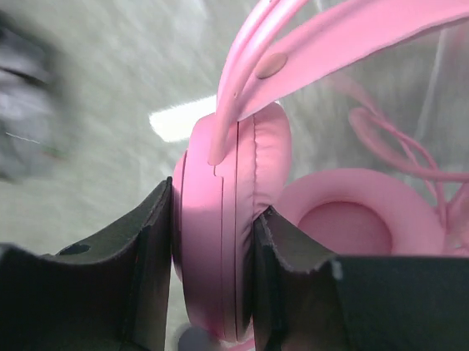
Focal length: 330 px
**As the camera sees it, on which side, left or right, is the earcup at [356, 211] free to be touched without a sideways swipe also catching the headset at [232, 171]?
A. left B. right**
B.

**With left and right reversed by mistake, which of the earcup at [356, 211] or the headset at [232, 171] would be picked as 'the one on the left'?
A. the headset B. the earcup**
B.

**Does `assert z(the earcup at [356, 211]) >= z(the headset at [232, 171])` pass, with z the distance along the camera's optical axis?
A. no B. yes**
B.

